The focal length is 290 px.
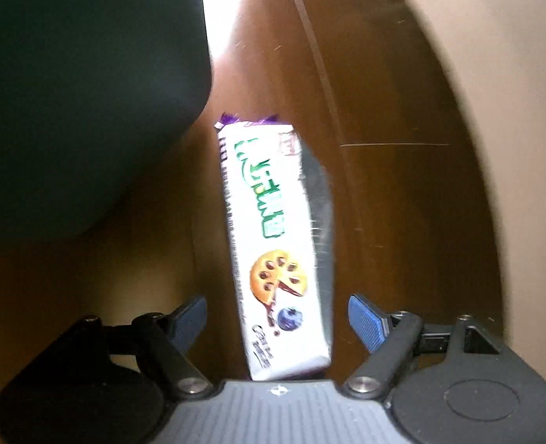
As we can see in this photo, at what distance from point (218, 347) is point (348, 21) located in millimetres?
307

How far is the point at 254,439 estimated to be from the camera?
0.143 ft

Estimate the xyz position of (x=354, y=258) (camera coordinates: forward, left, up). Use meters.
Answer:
(0.205, -0.059, -0.026)

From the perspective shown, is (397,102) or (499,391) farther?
(397,102)

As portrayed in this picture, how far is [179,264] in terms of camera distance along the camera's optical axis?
0.601 ft

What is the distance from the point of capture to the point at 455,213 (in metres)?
0.225

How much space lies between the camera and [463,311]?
0.216 meters

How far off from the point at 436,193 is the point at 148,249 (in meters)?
0.232

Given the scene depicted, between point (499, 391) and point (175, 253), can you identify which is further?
point (175, 253)

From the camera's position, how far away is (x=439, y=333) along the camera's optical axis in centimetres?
8.0

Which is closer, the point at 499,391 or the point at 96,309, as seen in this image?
the point at 499,391

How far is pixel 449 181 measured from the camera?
0.745 feet

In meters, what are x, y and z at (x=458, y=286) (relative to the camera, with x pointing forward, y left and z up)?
(0.219, -0.168, -0.058)

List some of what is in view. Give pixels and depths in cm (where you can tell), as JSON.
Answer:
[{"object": "wooden floor", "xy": [219, 28], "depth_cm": 20.2}, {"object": "snack packet", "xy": [272, 243]}]

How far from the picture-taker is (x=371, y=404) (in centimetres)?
5.2

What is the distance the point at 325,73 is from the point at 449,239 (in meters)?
0.178

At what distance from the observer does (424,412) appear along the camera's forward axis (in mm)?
46

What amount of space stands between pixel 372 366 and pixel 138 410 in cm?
5.8
